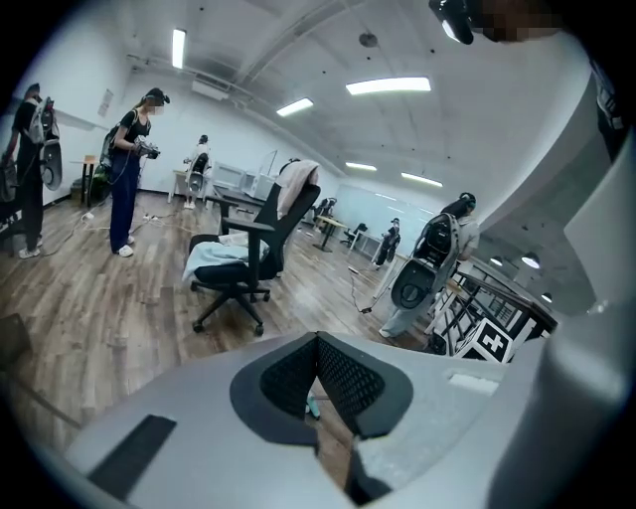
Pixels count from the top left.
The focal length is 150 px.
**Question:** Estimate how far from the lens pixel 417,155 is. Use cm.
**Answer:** Pixel 417,155 sits about 361.1 cm away.

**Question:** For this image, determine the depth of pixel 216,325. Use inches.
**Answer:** It's about 33.3 in away.

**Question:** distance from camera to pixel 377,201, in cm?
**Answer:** Maybe 529.6 cm.

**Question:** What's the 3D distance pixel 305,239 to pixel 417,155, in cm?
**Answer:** My estimate is 433.7 cm.

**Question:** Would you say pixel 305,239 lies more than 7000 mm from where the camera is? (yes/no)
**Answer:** no

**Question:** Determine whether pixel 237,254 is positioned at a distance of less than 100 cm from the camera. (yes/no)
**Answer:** yes

